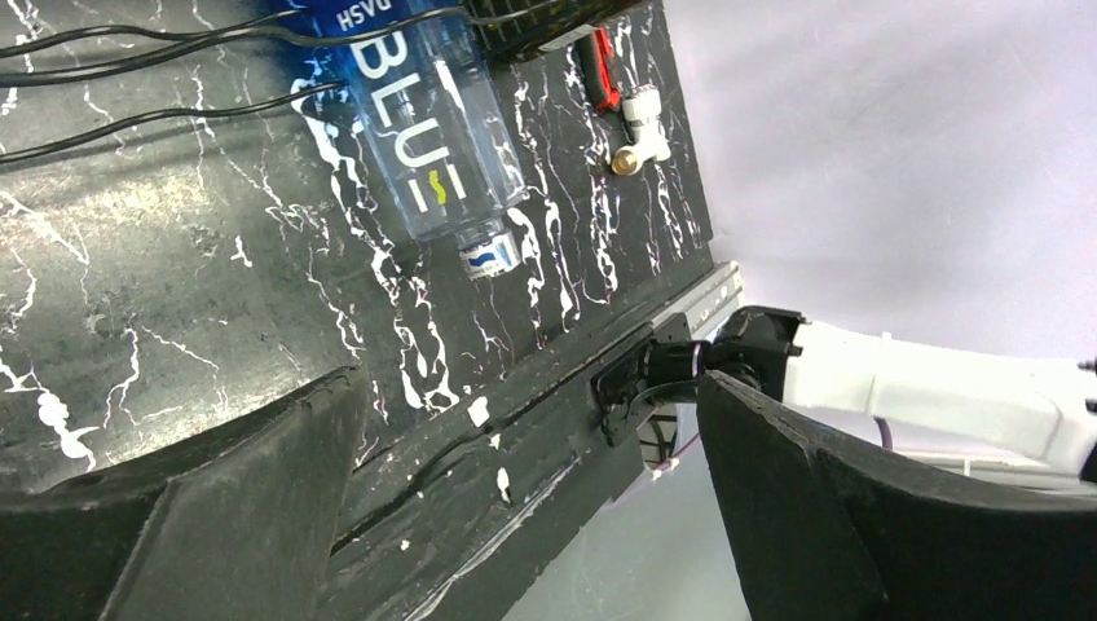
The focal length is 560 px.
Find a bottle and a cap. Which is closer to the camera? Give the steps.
Bottle: pixel (413, 70), depth: about 28.0 cm
Cap: pixel (489, 258), depth: about 32.6 cm
Compare the depths: 28.0 < 32.6
Closer: bottle
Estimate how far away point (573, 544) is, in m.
0.464
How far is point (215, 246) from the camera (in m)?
0.269
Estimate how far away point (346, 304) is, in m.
0.321
